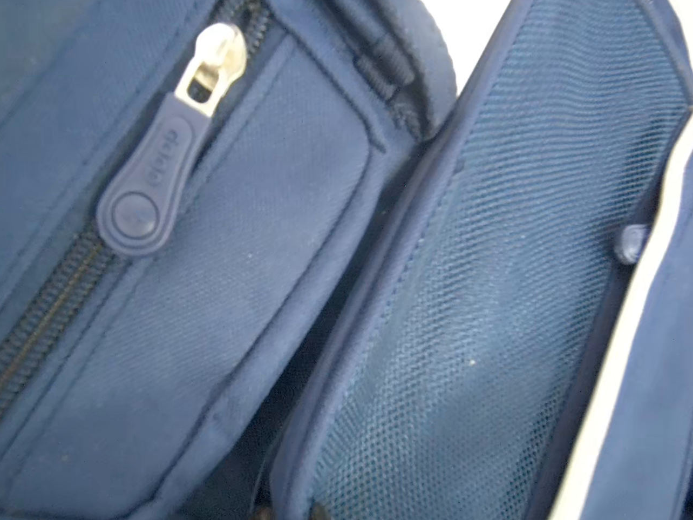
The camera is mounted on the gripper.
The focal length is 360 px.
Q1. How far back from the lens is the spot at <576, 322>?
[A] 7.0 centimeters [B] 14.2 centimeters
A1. [B] 14.2 centimeters

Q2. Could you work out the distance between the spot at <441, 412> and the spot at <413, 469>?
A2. 1.7 centimeters

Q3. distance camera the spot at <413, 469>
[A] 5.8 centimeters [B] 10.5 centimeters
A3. [B] 10.5 centimeters

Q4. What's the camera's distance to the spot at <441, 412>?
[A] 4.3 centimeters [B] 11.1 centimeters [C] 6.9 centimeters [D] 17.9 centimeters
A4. [B] 11.1 centimeters

